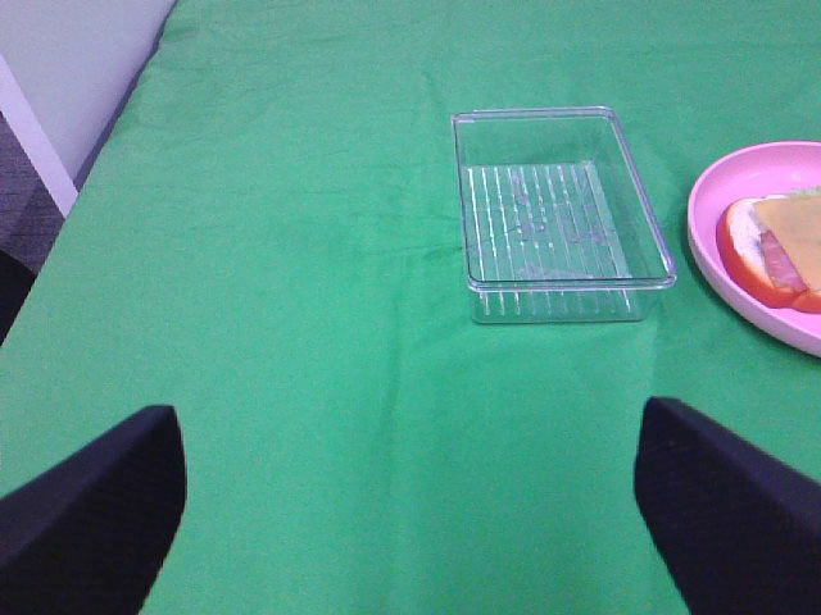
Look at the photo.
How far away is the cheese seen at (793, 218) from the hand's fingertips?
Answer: 44.6 centimetres
